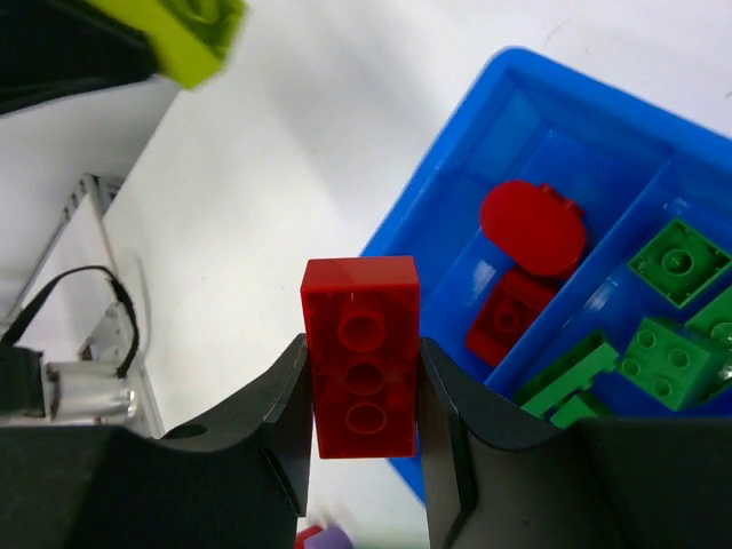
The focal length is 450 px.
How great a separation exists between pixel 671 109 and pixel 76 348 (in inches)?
28.04

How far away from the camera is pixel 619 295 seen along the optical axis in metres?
0.244

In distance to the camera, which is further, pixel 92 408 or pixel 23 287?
pixel 23 287

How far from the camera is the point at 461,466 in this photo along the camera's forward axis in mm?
72

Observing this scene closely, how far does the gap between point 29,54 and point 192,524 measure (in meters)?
0.136

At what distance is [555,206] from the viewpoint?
9.33 inches

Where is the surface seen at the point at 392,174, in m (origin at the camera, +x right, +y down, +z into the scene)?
(0.014, -0.081, 0.346)

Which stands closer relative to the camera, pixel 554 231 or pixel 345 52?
pixel 554 231

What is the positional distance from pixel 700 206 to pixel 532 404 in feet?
0.422

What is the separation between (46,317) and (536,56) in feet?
2.538

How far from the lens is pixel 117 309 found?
0.553 meters

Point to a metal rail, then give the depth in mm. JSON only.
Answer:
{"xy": [95, 197], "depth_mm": 656}

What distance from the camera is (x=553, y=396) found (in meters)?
0.231

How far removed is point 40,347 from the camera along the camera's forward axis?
0.688 metres

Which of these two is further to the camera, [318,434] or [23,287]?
[23,287]

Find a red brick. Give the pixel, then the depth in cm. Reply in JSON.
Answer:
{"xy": [363, 355], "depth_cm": 12.7}

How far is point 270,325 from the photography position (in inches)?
16.07

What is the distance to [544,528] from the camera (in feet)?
0.155

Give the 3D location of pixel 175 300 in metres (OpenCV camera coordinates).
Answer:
(-0.223, 0.023, 0.502)
